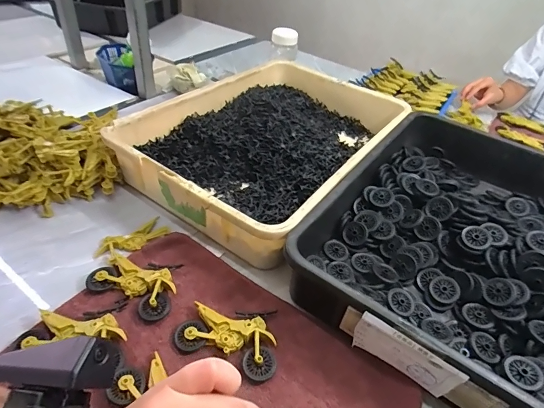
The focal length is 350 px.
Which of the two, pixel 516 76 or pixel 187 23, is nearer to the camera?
pixel 516 76

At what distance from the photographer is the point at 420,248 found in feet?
1.677

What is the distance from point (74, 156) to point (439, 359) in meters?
0.550

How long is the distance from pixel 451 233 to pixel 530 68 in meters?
0.883

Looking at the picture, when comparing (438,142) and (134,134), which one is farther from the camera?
(438,142)

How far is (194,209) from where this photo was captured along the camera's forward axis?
20.50 inches

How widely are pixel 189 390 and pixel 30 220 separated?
473mm

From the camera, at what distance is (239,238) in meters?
0.485

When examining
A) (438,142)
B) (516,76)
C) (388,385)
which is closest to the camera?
(388,385)

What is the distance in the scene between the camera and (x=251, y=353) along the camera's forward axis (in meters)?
0.393

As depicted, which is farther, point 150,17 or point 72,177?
point 150,17

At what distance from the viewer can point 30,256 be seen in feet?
1.588

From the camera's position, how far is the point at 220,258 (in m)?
0.504

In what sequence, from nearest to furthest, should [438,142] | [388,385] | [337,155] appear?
[388,385], [337,155], [438,142]

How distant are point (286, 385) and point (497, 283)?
0.306m

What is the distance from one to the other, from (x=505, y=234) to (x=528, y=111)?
2.778 feet

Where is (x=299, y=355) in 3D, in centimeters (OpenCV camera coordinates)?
(3.1, 17.7, 41.0)

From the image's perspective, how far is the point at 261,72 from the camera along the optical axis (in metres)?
0.817

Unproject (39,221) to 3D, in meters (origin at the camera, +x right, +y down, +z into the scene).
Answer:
(-0.352, 0.027, 0.533)

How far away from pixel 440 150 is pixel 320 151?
27.6 centimetres

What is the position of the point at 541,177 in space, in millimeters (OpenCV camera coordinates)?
(504, -49, 658)

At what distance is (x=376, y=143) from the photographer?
2.036ft

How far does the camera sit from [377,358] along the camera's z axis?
1.324 ft
